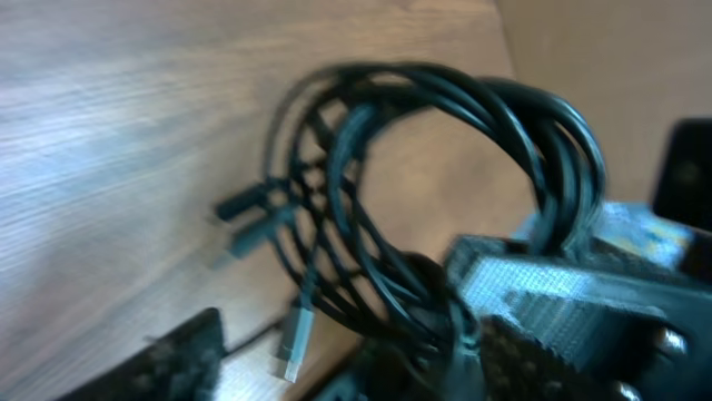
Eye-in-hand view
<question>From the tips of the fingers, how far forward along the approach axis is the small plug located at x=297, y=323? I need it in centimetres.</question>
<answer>4.0</answer>
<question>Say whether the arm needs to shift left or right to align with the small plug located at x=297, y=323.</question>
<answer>left</answer>
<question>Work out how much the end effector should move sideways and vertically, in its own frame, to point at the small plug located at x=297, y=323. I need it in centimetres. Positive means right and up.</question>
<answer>(-2.4, -3.8)</answer>
